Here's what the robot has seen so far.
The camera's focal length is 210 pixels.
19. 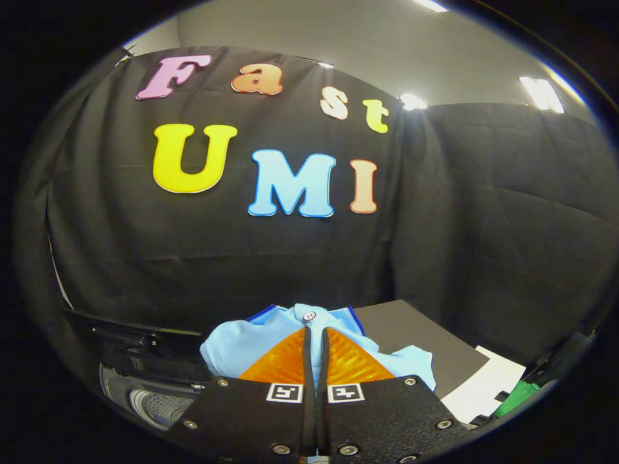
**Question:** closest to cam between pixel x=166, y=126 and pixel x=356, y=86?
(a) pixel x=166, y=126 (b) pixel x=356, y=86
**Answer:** a

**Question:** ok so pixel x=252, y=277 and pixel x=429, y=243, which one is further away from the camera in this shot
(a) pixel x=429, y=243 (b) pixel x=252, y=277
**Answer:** a

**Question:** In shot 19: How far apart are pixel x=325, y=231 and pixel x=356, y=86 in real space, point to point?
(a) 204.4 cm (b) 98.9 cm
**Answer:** b

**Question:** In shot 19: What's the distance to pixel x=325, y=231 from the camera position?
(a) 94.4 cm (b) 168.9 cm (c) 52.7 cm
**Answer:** a

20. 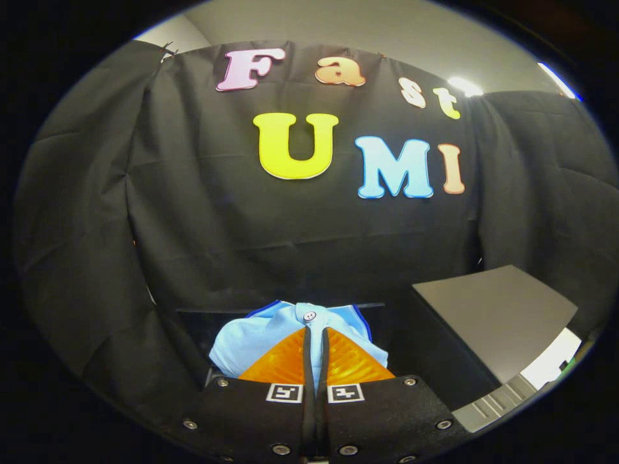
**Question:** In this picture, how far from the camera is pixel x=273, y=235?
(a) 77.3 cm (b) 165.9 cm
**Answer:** a

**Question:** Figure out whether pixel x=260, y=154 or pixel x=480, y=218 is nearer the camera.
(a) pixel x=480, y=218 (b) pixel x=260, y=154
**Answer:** b

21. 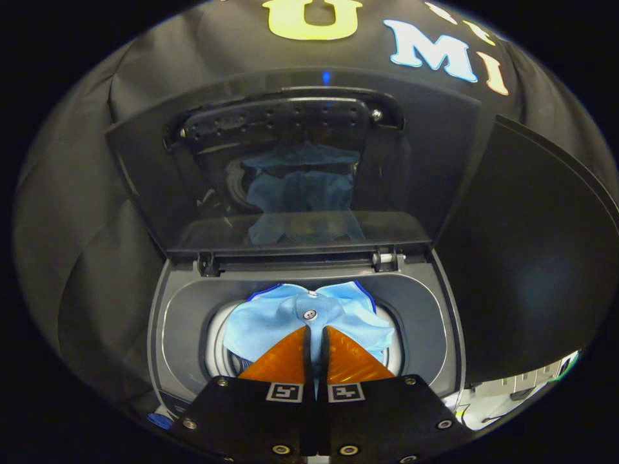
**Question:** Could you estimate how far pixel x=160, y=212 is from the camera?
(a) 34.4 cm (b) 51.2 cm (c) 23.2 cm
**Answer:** c

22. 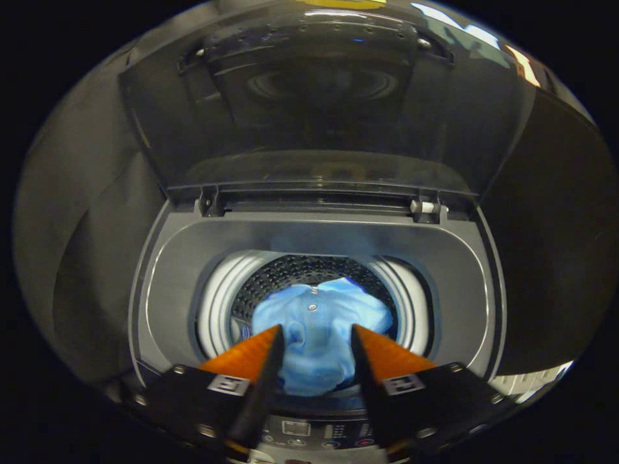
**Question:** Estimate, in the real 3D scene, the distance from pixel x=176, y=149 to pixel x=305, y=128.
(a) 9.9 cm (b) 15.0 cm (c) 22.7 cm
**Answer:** b

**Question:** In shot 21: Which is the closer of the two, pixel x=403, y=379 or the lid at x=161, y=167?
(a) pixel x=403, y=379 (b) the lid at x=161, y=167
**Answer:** a

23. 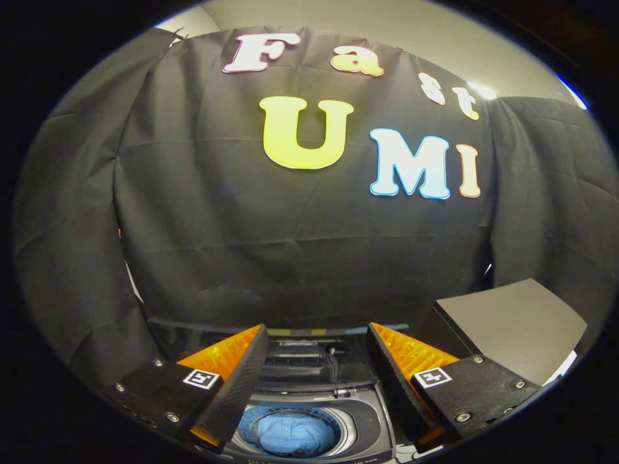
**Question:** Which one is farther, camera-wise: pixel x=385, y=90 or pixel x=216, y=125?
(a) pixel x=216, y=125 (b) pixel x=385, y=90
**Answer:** b

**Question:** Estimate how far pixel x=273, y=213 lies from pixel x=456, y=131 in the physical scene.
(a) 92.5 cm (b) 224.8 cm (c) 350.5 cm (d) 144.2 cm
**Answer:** a

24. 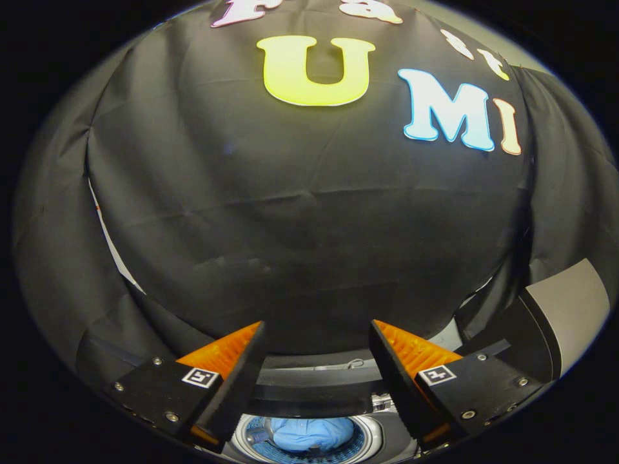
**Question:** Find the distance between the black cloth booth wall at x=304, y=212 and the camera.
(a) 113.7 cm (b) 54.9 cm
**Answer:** b

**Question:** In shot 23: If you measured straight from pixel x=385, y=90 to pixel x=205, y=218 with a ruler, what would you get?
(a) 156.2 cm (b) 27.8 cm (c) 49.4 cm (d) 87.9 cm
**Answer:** d

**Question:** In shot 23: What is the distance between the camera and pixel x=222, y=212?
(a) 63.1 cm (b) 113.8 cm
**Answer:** a

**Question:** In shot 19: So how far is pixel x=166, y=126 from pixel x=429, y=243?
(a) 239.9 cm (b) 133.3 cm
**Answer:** b

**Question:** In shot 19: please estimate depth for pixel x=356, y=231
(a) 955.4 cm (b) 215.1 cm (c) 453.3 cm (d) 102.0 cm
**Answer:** d

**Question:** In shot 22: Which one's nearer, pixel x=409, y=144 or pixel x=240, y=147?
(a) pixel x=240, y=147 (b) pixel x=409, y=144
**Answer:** b

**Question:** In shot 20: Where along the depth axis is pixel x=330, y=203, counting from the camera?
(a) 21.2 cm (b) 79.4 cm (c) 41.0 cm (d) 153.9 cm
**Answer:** b

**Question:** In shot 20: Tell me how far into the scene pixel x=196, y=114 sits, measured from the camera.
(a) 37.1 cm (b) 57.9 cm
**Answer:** b

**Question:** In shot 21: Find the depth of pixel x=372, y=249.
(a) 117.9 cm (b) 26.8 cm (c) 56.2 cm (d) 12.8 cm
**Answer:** b

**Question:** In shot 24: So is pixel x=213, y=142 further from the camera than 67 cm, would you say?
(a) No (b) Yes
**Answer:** a

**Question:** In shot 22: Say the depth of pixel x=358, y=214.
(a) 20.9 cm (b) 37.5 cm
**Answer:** a

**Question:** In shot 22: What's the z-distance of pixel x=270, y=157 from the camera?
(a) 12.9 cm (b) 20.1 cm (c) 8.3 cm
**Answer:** b

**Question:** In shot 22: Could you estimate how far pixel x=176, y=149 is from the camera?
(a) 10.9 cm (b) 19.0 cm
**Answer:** b

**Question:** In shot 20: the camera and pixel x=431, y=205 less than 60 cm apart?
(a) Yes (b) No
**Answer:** b

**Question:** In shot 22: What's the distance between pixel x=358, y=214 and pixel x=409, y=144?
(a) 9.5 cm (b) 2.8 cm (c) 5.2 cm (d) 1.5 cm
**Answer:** a

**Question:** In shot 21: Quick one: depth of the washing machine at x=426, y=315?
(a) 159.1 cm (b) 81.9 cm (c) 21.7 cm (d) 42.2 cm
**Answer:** c

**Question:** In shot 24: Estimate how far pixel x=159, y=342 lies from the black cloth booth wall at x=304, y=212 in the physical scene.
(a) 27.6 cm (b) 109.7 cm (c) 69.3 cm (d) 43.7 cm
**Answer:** c

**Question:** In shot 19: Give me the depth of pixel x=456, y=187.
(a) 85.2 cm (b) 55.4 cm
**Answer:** a

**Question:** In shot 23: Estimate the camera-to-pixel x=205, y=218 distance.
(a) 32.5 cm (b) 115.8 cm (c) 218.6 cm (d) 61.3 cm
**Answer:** d

